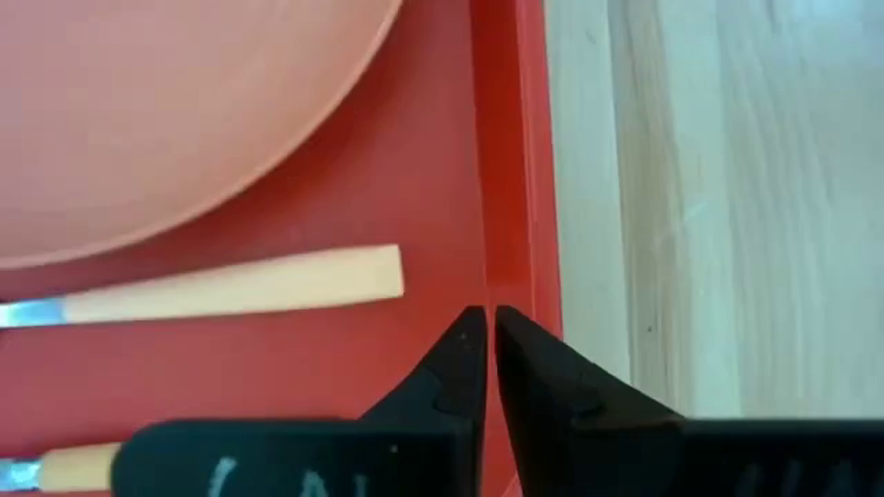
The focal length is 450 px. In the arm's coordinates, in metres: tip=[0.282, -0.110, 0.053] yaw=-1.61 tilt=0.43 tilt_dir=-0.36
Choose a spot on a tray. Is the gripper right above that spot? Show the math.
Tray: pixel (419, 173)
Where the gripper would land: (450, 312)
Error right in the image ≈ -0.012 m
Error up in the image ≈ 0.052 m
Image right, in the arm's axes = (cos(yaw), sin(yaw)) = (cos(-1.61), sin(-1.61)) = (-0.039, -0.999)
Image up, in the arm's axes = (-sin(yaw), cos(yaw)) = (0.999, -0.039)
Move = error right × image right + error up × image up = -0.012 × (-0.039, -0.999) + 0.052 × (0.999, -0.039) = (0.052, 0.010) m
Target = tip + move = (0.282, -0.110) + (0.052, 0.010) = (0.334, -0.100) m
Length of the move = √(0.052² + 0.010²) = 0.053 m
Lined up (within 0.02 m)? 0.053 ≥ 0.02, so no
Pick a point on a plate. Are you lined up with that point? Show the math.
Plate: pixel (167, 94)
Where the gripper would land: (450, 312)
Error right in the image ≈ -0.097 m
Error up in the image ≈ 0.074 m
Image right, in the arm's axes = (cos(yaw), sin(yaw)) = (cos(-1.61), sin(-1.61)) = (-0.039, -0.999)
Image up, in the arm's axes = (-sin(yaw), cos(yaw)) = (0.999, -0.039)
Move = error right × image right + error up × image up = -0.097 × (-0.039, -0.999) + 0.074 × (0.999, -0.039) = (0.078, 0.094) m
Target = tip + move = (0.282, -0.110) + (0.078, 0.094) = (0.360, -0.016) m
Length of the move = √(0.078² + 0.094²) = 0.122 m
Lined up (within 0.02 m)? 0.122 ≥ 0.02, so no
